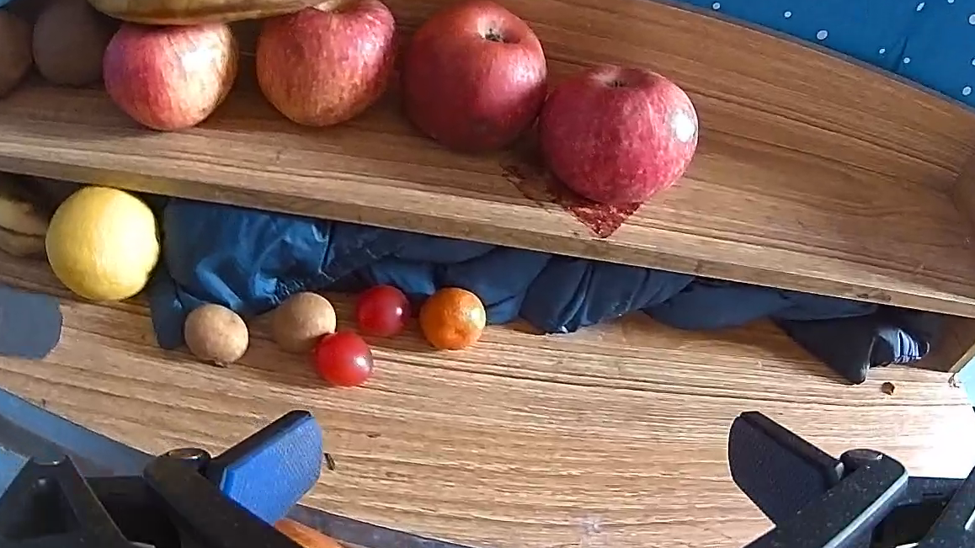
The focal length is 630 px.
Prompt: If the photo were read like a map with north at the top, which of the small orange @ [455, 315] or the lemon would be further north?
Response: the lemon

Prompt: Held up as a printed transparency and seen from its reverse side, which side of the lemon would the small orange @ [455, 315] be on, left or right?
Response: left

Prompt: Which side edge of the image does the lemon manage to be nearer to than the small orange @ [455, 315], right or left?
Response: left

